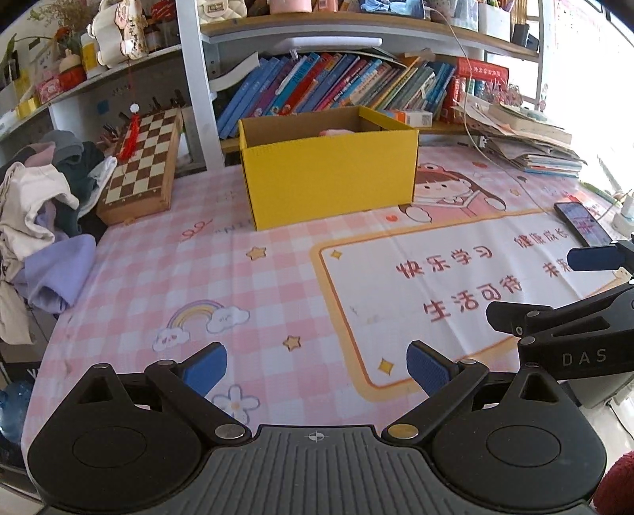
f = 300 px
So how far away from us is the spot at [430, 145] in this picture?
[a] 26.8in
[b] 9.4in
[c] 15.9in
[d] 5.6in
[a]

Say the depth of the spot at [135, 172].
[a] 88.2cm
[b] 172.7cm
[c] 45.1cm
[c]

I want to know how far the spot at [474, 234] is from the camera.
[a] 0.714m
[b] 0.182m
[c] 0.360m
[c]

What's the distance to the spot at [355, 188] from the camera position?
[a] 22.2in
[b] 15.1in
[b]

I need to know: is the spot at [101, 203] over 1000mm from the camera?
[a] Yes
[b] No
[b]

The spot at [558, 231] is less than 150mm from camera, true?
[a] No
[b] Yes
[a]

